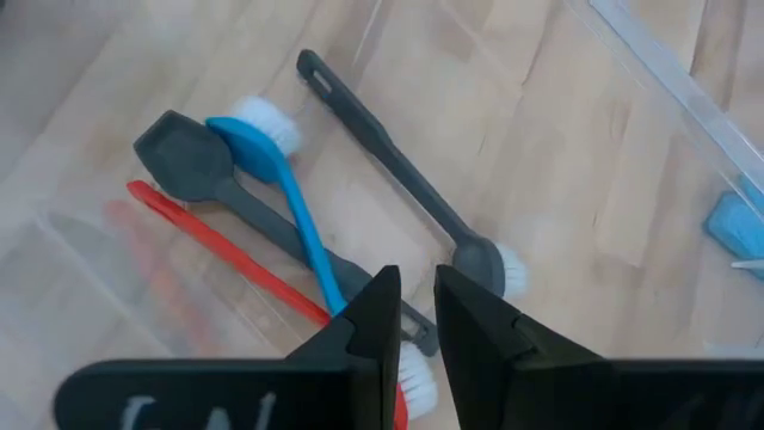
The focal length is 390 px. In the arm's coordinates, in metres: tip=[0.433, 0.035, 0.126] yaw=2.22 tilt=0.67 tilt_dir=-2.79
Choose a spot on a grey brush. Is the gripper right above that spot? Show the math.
Grey brush: at (216, 179)
Going straight down, the gripper lands at: (353, 311)
Offset right in the picture: about -0.080 m
Offset up in the picture: about 0.067 m
Picture right, in the arm's axes = (cos(yaw), sin(yaw)) = (cos(2.22), sin(2.22)) = (-0.605, 0.797)
Picture up, in the arm's axes = (-sin(yaw), cos(yaw)) = (-0.797, -0.605)
Move = offset right * picture right + offset up * picture up = -0.080 * (-0.605, 0.797) + 0.067 * (-0.797, -0.605) = (-0.005, -0.104) m
Goal = tip + move = (0.433, 0.035) + (-0.005, -0.104) = (0.428, -0.069) m
Length of the move = sqrt((-0.005)^2 + (-0.104)^2) = 0.104 m
Lined up (within 0.02 m)? 0.104 >= 0.02, so no
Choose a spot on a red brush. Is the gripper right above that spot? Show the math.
Red brush: at (228, 256)
Going straight down, the gripper lands at: (353, 311)
Offset right in the picture: about -0.071 m
Offset up in the picture: about 0.027 m
Picture right, in the arm's axes = (cos(yaw), sin(yaw)) = (cos(2.22), sin(2.22)) = (-0.605, 0.797)
Picture up, in the arm's axes = (-sin(yaw), cos(yaw)) = (-0.797, -0.605)
Move = offset right * picture right + offset up * picture up = -0.071 * (-0.605, 0.797) + 0.027 * (-0.797, -0.605) = (0.021, -0.073) m
Goal = tip + move = (0.433, 0.035) + (0.021, -0.073) = (0.454, -0.038) m
Length of the move = sqrt(0.021^2 + (-0.073)^2) = 0.076 m
Lined up (within 0.02 m)? 0.076 >= 0.02, so no
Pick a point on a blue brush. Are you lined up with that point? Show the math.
Blue brush: at (288, 192)
Going straight down, the gripper lands at: (353, 311)
Offset right in the picture: about -0.041 m
Offset up in the picture: about 0.059 m
Picture right, in the arm's axes = (cos(yaw), sin(yaw)) = (cos(2.22), sin(2.22)) = (-0.605, 0.797)
Picture up, in the arm's axes = (-sin(yaw), cos(yaw)) = (-0.797, -0.605)
Move = offset right * picture right + offset up * picture up = -0.041 * (-0.605, 0.797) + 0.059 * (-0.797, -0.605) = (-0.022, -0.068) m
Goal = tip + move = (0.433, 0.035) + (-0.022, -0.068) = (0.411, -0.033) m
Length of the move = sqrt((-0.022)^2 + (-0.068)^2) = 0.071 m
Lined up (within 0.02 m)? 0.071 >= 0.02, so no
